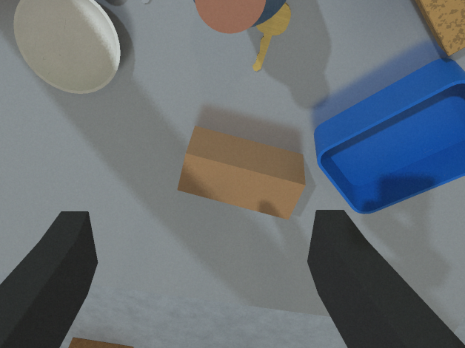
Q1. Fingertips to the key at pixel <270, 30>: how far?
A1. 240 millimeters

Q2. Fingertips to the tray at pixel <409, 138>: how far?
A2. 300 millimeters

Q3. Fingertips to the box at pixel <463, 16>: how far?
A3. 266 millimeters

Q4. Fingertips to the bowl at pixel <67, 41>: how far?
A4. 289 millimeters

Q5. Fingertips to the block at pixel <242, 173>: how far?
A5. 224 millimeters

Q6. Fingertips to pixel <184, 46>: how far?
A6. 249 millimeters

